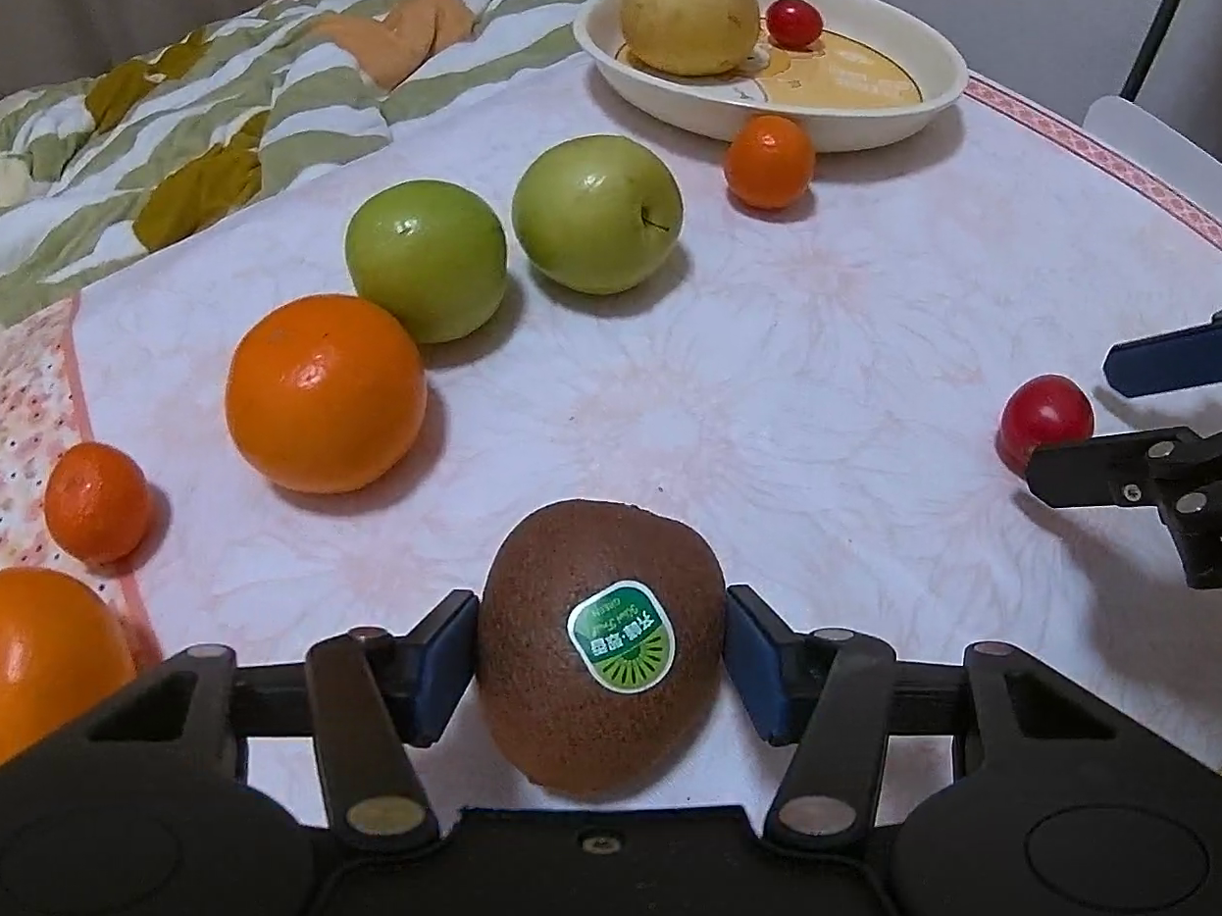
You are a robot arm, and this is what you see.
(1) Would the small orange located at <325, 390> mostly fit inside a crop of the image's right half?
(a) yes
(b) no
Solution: b
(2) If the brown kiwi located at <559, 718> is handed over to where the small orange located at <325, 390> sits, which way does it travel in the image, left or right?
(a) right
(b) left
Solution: b
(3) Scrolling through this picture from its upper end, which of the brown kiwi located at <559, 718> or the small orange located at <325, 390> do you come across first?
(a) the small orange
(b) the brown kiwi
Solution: a
